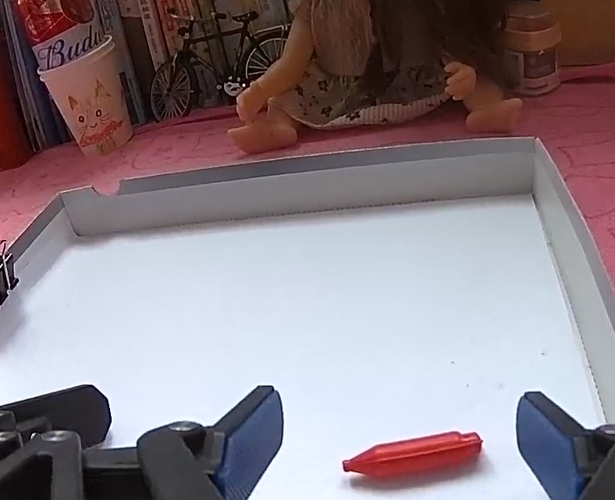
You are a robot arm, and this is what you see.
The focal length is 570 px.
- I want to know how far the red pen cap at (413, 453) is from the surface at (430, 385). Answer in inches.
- 1.5in
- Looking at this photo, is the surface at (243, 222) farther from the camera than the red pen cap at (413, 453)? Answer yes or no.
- yes
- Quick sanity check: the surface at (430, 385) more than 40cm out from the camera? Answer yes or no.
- no
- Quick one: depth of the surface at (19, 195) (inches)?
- 19.5in
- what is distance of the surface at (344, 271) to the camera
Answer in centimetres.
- 28.0cm
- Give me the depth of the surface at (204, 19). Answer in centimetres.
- 53.1cm
